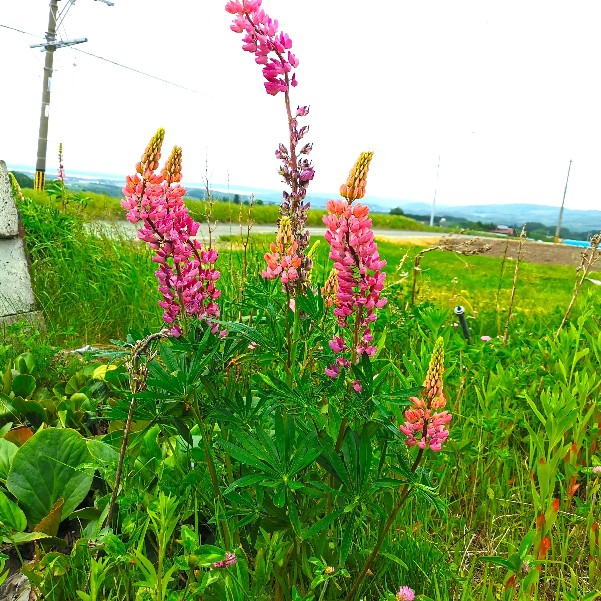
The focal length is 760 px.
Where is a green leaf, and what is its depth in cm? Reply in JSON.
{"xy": [50, 472], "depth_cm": 143.6}
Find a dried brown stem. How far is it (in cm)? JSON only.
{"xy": [515, 282], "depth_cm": 189.0}
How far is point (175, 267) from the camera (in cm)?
122.8
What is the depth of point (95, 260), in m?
2.564
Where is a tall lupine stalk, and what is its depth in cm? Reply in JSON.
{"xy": [354, 274], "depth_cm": 116.8}
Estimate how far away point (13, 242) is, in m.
2.387
